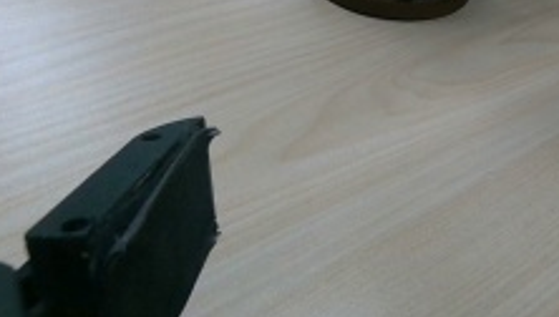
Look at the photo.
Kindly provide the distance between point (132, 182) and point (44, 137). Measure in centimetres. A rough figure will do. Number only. 17
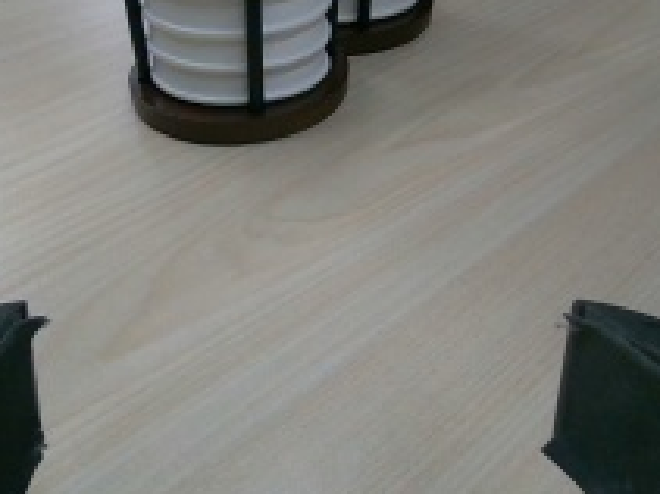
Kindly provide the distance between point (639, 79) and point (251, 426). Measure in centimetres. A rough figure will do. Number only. 26
